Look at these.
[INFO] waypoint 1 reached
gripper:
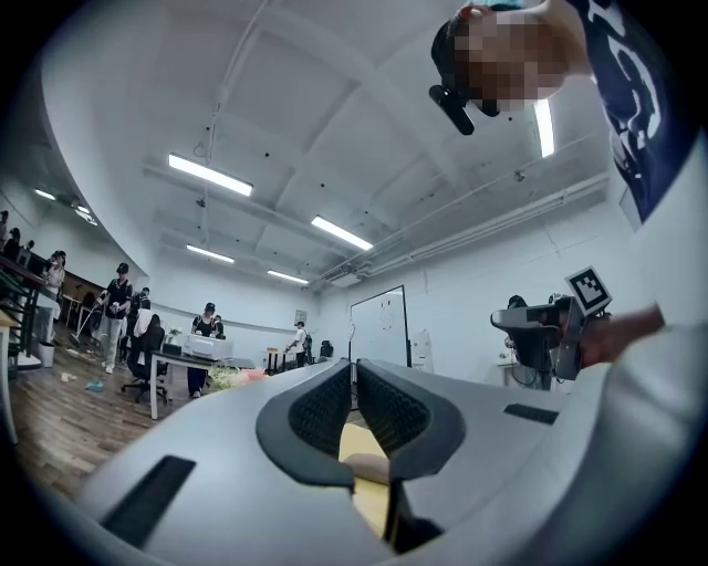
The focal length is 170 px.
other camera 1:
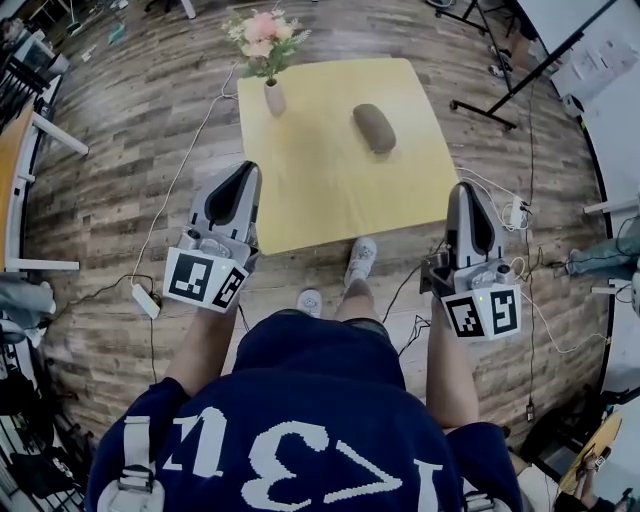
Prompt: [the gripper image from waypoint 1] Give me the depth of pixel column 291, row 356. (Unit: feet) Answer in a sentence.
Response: The camera is separated from pixel column 291, row 356 by 16.8 ft.

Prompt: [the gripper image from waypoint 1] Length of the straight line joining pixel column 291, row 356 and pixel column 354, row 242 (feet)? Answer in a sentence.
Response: The estimated distance from pixel column 354, row 242 to pixel column 291, row 356 is 14.4 ft.

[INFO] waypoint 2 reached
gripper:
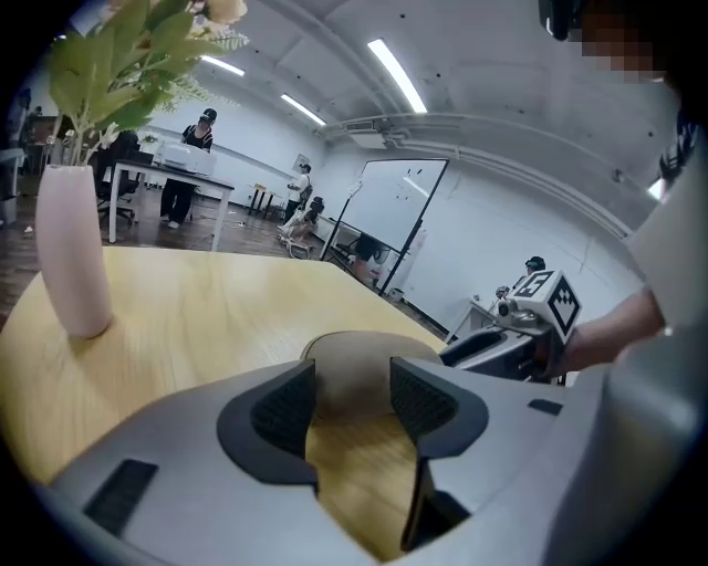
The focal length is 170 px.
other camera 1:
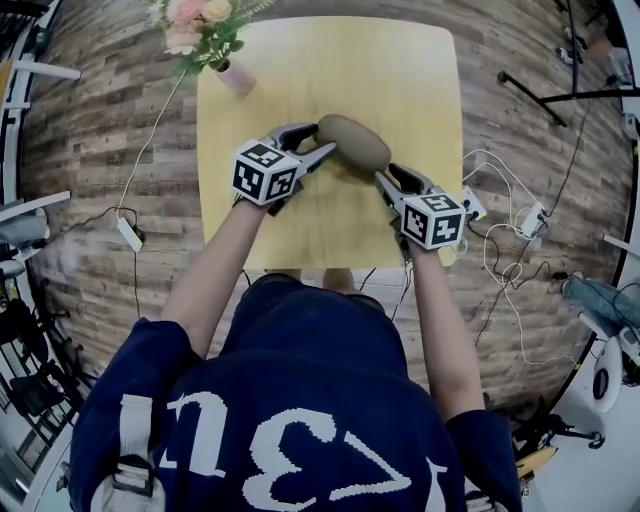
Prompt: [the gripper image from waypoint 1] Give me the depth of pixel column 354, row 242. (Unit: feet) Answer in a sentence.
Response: The camera is separated from pixel column 354, row 242 by 9.8 ft.

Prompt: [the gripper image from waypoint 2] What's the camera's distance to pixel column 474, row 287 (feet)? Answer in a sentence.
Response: Pixel column 474, row 287 has a depth from the camera of 7.7 ft.

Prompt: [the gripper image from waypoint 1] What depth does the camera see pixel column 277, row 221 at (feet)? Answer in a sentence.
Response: The camera depth at pixel column 277, row 221 is 10.6 ft.

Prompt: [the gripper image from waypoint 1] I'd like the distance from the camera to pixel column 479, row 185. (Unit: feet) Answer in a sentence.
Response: Pixel column 479, row 185 lies at roughly 8.4 ft from the camera.

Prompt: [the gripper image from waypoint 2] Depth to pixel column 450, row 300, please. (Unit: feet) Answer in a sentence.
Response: From the lens, pixel column 450, row 300 is about 8.5 ft away.

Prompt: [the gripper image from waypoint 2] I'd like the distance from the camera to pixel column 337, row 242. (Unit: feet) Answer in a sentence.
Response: Pixel column 337, row 242 is at a depth of 11.7 ft.

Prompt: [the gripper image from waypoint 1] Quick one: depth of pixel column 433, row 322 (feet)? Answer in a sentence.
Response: The camera is separated from pixel column 433, row 322 by 10.0 ft.

